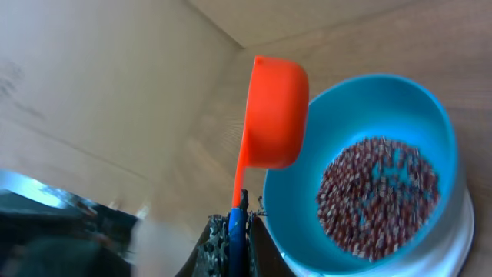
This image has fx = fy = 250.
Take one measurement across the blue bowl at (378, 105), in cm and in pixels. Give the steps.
Real span ~ 16.4 cm
Edges: (263, 198), (457, 151)
Span in the image = sqrt((457 - 263)**2 + (198 - 151)**2) = 200 px
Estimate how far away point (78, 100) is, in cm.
81.8
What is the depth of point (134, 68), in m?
0.86
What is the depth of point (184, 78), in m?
0.93
